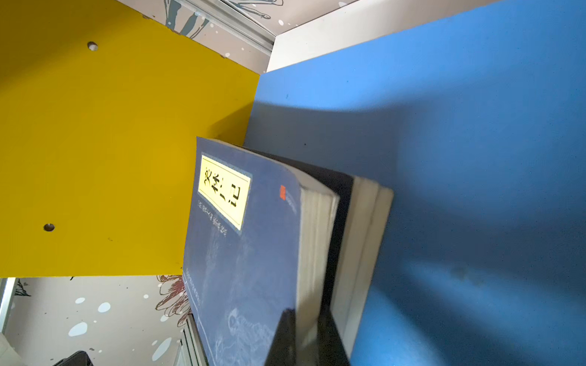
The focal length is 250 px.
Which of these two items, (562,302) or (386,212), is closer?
(562,302)

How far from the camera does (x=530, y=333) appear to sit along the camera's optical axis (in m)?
0.067

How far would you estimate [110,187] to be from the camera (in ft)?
0.689

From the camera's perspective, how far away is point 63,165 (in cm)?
19.3

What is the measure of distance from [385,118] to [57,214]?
9.33 inches

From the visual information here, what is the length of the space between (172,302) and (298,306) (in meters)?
0.744

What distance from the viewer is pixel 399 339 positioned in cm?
9.7

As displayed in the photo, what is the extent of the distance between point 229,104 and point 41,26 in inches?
5.09

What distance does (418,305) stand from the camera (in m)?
0.093

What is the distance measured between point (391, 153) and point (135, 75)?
203 mm

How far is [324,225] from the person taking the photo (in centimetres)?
8.4

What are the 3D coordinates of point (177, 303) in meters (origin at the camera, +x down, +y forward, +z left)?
(0.305, 0.708, 0.311)

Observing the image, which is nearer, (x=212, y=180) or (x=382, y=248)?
(x=382, y=248)

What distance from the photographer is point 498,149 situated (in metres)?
0.079

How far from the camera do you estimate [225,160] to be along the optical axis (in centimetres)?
17.5

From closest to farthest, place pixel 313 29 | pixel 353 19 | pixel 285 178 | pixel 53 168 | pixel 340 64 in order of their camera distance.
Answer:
pixel 285 178
pixel 340 64
pixel 53 168
pixel 353 19
pixel 313 29

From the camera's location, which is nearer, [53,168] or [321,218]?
[321,218]

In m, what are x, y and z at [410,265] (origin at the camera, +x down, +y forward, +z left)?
(0.031, 0.098, -0.047)

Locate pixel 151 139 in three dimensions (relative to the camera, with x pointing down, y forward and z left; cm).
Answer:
(-3.5, 21.8, 11.8)

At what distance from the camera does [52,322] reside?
0.577m

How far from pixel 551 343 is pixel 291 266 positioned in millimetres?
75

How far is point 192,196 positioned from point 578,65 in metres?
0.253

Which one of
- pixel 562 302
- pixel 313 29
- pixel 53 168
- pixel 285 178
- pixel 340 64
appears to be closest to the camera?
pixel 562 302
